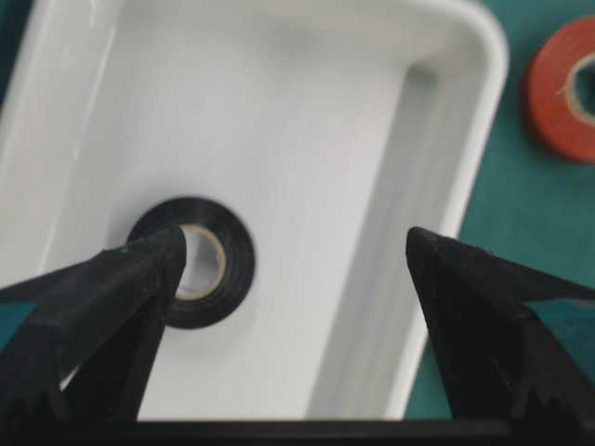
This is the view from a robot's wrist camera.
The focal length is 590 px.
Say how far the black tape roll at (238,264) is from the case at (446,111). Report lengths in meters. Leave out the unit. 0.134
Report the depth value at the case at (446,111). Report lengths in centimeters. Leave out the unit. 30.8
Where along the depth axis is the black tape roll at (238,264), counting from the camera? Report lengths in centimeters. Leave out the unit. 29.9
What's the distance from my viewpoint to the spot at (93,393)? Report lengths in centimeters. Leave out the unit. 12.6
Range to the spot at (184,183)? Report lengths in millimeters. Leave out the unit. 323
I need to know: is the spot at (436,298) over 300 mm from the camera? no
